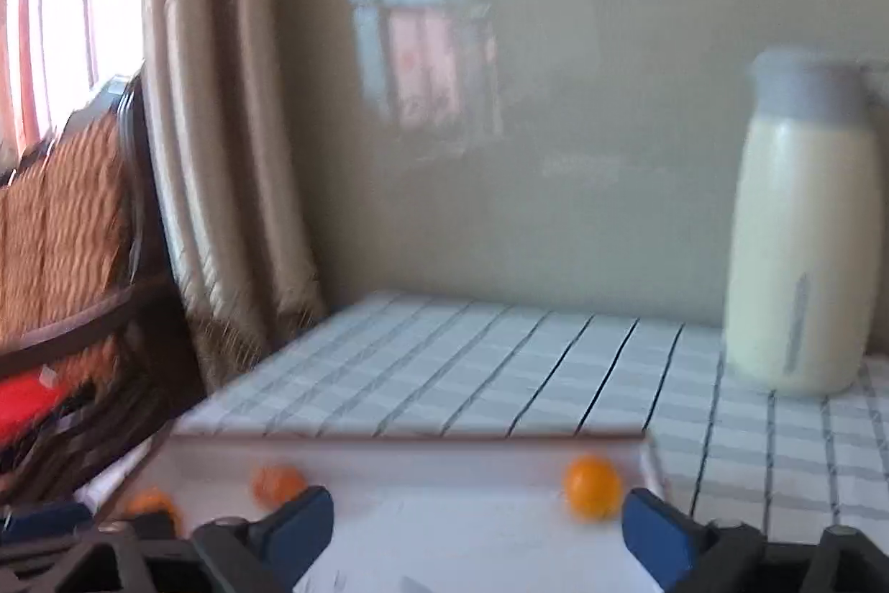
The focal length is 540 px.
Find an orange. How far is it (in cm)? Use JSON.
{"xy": [593, 488], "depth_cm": 28.3}
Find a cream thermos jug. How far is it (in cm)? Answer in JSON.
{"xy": [809, 198], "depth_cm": 31.6}
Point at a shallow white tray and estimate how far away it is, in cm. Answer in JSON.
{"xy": [465, 517], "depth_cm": 30.6}
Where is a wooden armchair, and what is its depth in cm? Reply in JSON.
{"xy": [98, 312], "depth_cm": 57.9}
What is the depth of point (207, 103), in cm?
52.1
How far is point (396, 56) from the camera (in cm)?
52.8
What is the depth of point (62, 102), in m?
1.103
